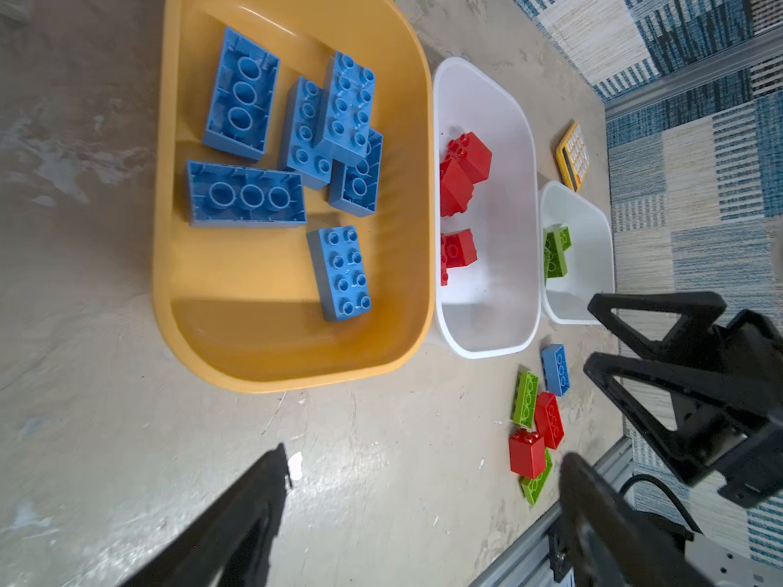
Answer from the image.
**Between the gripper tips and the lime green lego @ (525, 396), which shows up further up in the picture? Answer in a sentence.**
In the picture, the lime green lego @ (525, 396) appears further up.

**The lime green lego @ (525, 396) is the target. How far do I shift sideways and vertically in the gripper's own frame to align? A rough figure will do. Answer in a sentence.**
To center the lime green lego @ (525, 396) on the tool axis, the gripper moves 14 centimetres to the right and 22 centimetres down.

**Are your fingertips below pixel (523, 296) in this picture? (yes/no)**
Yes.

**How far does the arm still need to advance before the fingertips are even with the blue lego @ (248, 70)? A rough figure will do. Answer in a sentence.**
Only counting the approach direction, the blue lego @ (248, 70) is forward of the fingertip plane by 18 centimetres.

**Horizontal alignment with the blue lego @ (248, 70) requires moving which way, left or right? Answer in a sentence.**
The side of the gripper that the blue lego @ (248, 70) is on is the left.

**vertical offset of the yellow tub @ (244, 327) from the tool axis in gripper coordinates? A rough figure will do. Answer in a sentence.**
The TCP, moving up or down in the end effector's frame to center on the yellow tub @ (244, 327), needs to go 3 centimetres down.

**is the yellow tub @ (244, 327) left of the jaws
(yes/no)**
Yes

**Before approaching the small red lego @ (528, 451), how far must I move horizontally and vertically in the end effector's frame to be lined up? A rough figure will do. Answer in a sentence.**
The in-plane displacement from the gripper axis to the small red lego @ (528, 451) amounts to 13 centimetres to the right and 26 centimetres down.

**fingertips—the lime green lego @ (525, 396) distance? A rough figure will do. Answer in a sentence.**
The distance separating the lime green lego @ (525, 396) from the fingertips is 36 centimetres.

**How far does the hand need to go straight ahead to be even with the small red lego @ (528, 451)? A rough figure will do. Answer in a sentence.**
The fingertips would draw level with the small red lego @ (528, 451) after a forward move of 21 centimetres.

